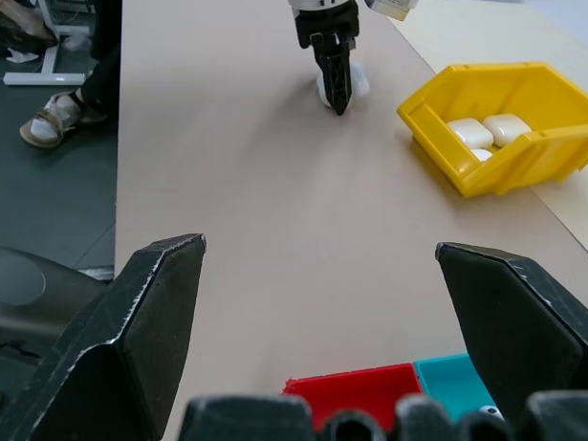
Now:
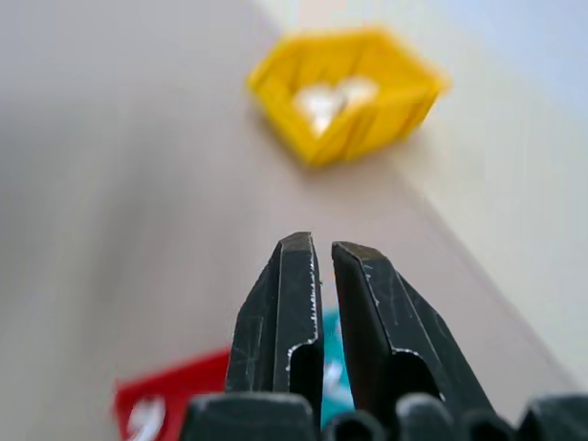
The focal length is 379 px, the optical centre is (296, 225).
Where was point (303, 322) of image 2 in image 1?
on the gripper
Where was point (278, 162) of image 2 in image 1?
[428, 189]
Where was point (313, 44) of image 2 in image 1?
[471, 76]
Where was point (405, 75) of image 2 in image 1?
[570, 111]
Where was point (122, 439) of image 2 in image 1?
hidden
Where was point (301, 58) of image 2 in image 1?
[457, 90]
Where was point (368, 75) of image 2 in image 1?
[522, 111]
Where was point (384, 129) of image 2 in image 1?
[546, 166]
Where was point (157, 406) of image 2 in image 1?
hidden
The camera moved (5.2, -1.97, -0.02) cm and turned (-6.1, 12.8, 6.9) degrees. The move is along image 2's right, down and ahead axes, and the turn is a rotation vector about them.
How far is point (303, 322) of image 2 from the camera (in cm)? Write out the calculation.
Match in image 1: it moves with the camera, so can't triangulate
Depth by eye ≈ 6.2 cm
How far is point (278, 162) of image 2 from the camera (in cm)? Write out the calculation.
Match in image 1: (428, 189)
Lens distortion: small
Corrected for the turn = (428, 189) rotated by (6.1, -12.8, -6.9) degrees = (333, 140)
Shift in x = 333 − 278 = 55 px
Pixels from centre = 333 − 296 = 37 px
Depth = (focal length × move right − pixels from centre × move ahead) ÷ shift = (379 × 5.2 − 37 × (-0.02)) ÷ 55 = (1970.8 − (-0.74)) ÷ 55 = 1971.54 ÷ 55 = 35.8 cm
